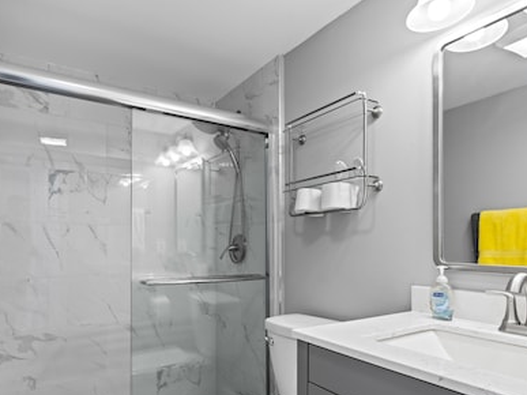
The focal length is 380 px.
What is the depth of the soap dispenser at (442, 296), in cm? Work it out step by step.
Opposite edges: (438, 266), (442, 320)
Real size ≈ 17.0 cm
Apparent size = sqrt((442 - 438)^2 + (320 - 266)^2) = 54 px
Distance = focal length * real size / apparent size = 380 * 17.0 / 54 = 119.6 cm
